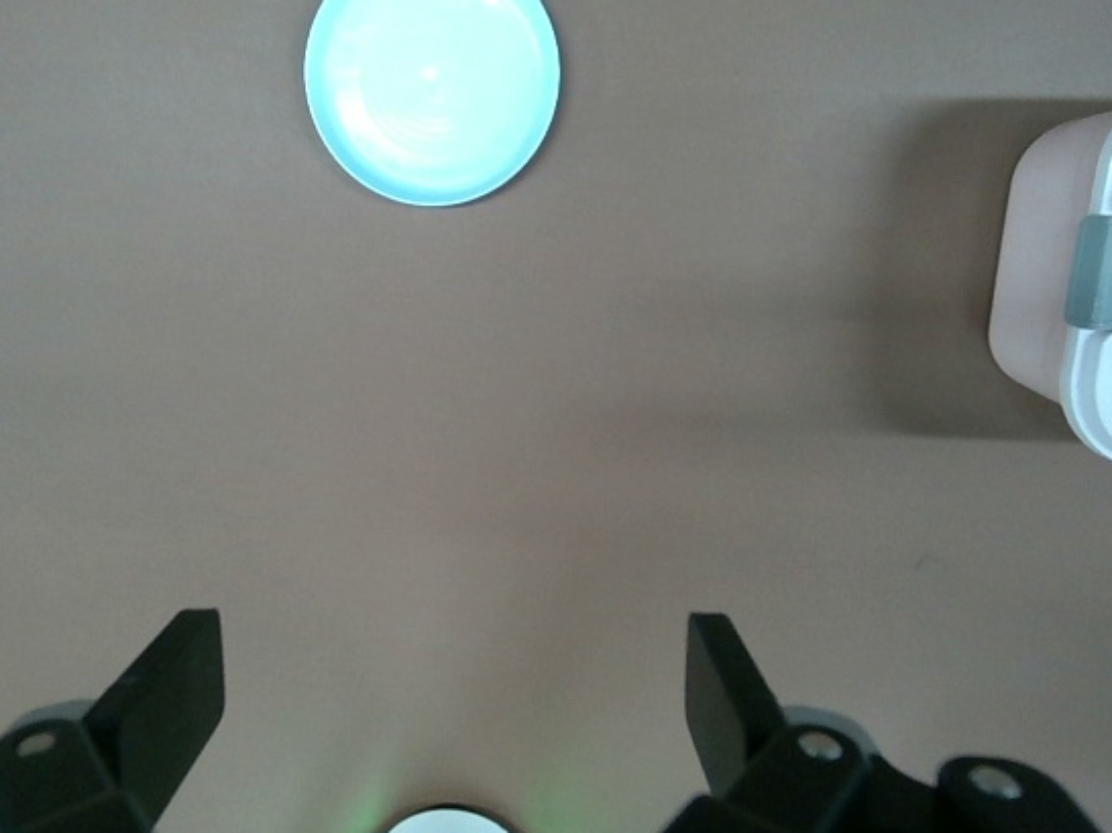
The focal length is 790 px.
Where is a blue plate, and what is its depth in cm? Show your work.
Location: (430, 74)
Endpoints: (304, 72), (559, 72)
Span in pixels = 559 - 304 = 255 px
Actual span ~ 18.5 cm
Distance from the camera = focal length * actual span / span in pixels = 790 * 18.5 / 255 = 57.3 cm
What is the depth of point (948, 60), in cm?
56.9
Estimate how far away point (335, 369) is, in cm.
63.4
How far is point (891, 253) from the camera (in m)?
0.60
